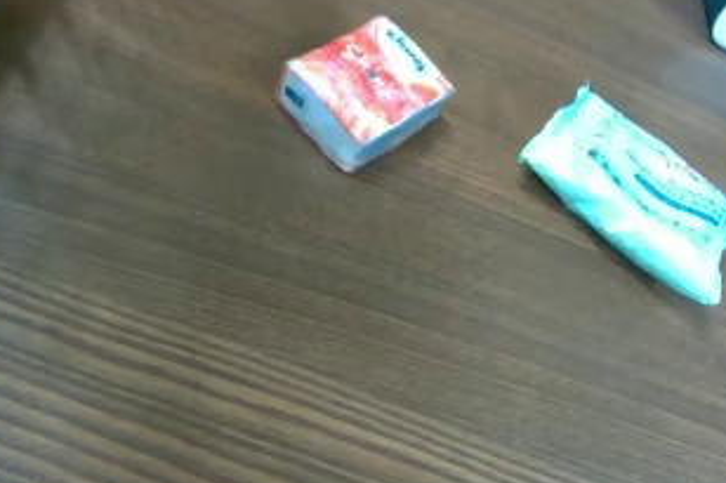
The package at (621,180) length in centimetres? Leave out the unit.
11.1

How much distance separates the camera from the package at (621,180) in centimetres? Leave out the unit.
38.6

